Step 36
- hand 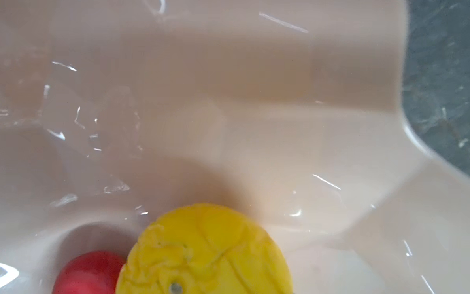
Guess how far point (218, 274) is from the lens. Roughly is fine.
Maybe 0.07 m.
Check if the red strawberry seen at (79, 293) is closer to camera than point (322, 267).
yes
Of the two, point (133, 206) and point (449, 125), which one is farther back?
Point (449, 125), it's more distant.
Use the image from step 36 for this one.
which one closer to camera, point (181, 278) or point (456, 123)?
It's point (181, 278).
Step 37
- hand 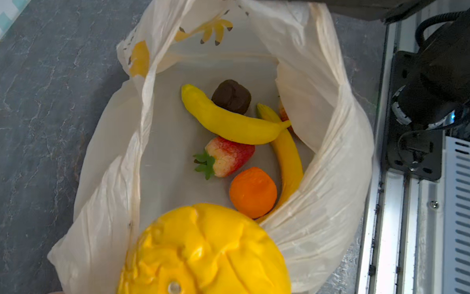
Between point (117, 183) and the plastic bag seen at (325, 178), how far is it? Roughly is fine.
About 0.11 m, straight-line.
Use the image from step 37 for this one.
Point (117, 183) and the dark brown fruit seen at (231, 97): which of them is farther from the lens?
The dark brown fruit seen at (231, 97), I'd say.
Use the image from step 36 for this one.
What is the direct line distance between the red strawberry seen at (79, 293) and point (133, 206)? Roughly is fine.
approx 0.04 m
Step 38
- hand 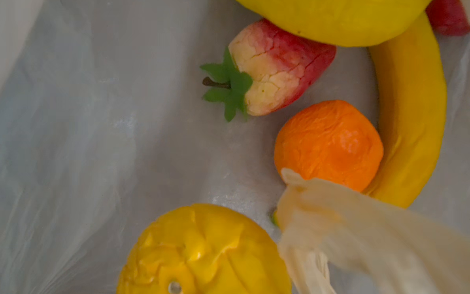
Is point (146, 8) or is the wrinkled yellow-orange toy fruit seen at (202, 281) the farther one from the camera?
Point (146, 8), I'd say.
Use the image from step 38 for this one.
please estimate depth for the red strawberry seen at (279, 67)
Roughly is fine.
The camera is 0.16 m from the red strawberry seen at (279, 67).
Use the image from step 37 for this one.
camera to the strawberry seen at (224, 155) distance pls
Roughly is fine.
The depth is 0.35 m.
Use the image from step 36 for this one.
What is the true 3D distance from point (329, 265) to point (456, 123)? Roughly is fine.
Roughly 0.09 m.
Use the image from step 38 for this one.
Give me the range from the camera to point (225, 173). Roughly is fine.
Close to 0.19 m.
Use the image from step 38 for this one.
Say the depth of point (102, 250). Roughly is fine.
Looks like 0.18 m.
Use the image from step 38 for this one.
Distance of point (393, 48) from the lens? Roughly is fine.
It's 0.18 m away.
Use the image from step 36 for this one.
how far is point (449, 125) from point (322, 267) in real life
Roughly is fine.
My estimate is 0.09 m.
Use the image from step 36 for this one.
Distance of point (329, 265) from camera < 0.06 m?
no
